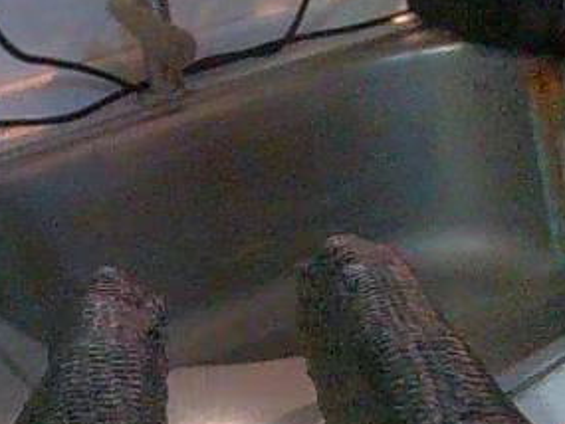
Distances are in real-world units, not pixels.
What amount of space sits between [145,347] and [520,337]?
0.471 ft

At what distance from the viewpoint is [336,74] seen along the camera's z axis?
2.059 ft

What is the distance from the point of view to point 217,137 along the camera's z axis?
57.6cm

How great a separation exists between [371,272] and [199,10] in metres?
0.604

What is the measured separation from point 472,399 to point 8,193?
447 millimetres

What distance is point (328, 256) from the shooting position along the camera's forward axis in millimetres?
95

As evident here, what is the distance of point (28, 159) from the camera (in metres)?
0.503

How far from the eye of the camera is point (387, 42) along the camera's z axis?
0.673 metres

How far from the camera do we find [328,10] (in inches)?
28.99

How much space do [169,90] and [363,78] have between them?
0.152m

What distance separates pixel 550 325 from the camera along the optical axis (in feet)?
0.687

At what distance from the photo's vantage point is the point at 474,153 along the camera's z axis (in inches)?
25.53

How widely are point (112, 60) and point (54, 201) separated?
0.471 feet

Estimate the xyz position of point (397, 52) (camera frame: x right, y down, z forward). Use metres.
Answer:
(0.087, -0.123, 0.644)

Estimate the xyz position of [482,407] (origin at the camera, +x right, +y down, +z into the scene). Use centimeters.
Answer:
(1.7, 1.6, 6.9)

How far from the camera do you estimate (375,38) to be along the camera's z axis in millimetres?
684

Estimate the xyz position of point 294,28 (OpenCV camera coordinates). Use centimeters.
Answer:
(0.8, -15.7, 70.6)
